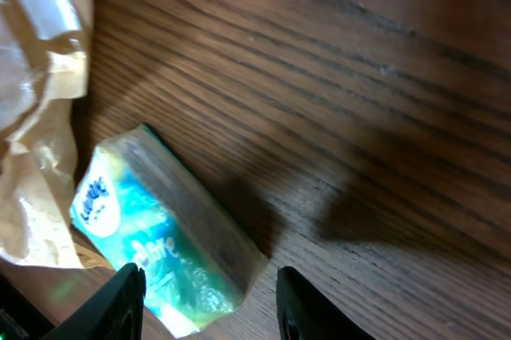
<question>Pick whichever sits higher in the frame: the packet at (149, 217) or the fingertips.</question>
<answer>the packet at (149, 217)</answer>
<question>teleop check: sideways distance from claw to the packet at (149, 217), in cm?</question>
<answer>left 2.3</answer>
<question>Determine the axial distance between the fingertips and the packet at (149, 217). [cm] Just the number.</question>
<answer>1.7</answer>
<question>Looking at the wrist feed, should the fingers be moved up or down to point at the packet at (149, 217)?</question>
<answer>up</answer>
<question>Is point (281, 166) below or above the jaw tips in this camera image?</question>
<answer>above</answer>
